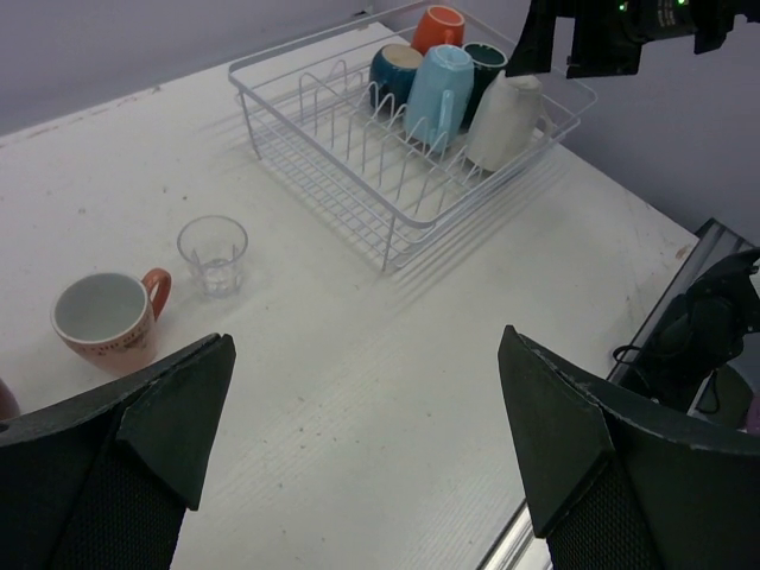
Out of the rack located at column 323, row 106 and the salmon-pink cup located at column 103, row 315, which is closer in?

Should be the salmon-pink cup.

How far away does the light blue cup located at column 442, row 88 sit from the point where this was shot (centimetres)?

Roughly 58.4 cm from the viewpoint.

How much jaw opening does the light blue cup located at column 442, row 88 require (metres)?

About 0.074 m.

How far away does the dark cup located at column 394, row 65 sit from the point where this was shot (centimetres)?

The dark cup located at column 394, row 65 sits about 63.6 cm away.

